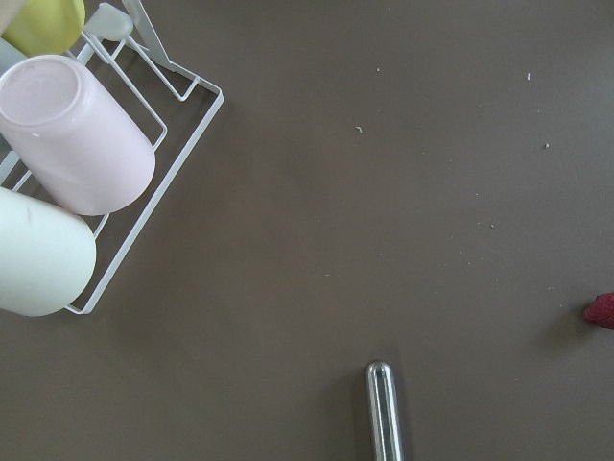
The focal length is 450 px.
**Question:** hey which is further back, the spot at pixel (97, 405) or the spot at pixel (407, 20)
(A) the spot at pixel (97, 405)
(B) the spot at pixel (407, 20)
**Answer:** (B)

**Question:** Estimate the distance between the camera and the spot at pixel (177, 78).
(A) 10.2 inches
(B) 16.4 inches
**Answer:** (B)

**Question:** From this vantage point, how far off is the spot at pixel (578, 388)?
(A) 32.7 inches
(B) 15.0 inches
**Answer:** (B)

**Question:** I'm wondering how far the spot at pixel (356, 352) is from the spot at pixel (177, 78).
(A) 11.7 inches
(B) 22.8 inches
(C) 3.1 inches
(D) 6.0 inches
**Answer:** (A)

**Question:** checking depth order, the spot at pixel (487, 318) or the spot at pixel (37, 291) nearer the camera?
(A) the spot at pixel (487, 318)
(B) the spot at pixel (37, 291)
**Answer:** (B)

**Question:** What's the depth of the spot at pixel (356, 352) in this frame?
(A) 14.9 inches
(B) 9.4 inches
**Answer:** (A)

